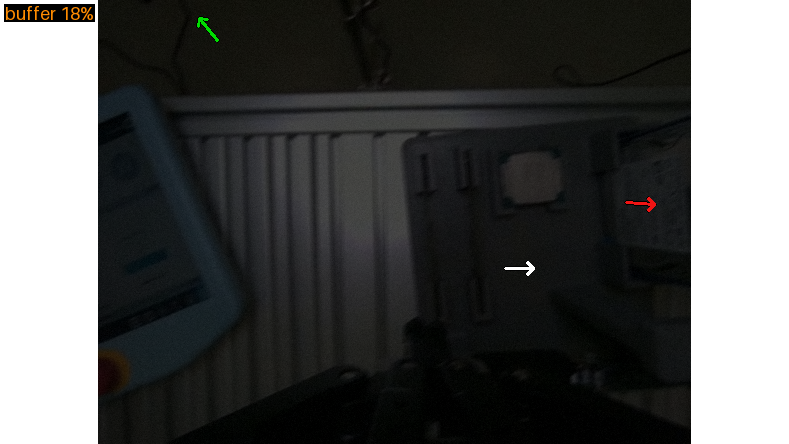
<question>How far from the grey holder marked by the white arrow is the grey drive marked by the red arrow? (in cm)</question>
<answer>Around 10.2 centimeters.</answer>
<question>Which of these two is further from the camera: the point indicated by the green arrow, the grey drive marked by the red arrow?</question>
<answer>The point indicated by the green arrow.</answer>
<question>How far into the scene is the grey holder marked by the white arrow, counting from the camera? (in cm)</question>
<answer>Around 31.1 centimeters.</answer>
